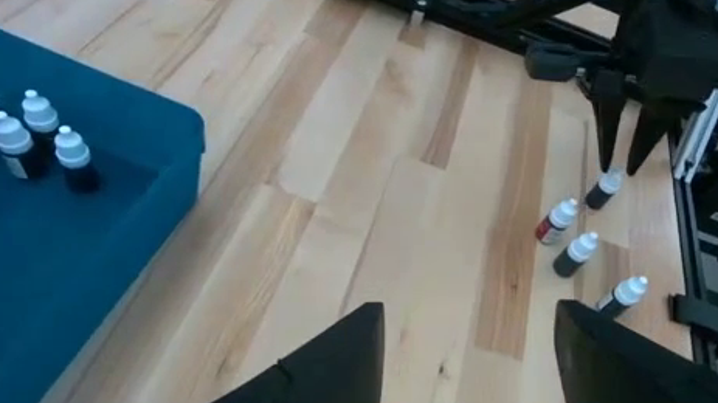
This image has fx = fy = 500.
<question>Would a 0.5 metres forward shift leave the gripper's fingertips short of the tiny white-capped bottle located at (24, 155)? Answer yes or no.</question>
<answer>no</answer>
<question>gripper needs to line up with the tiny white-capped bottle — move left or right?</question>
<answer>left</answer>
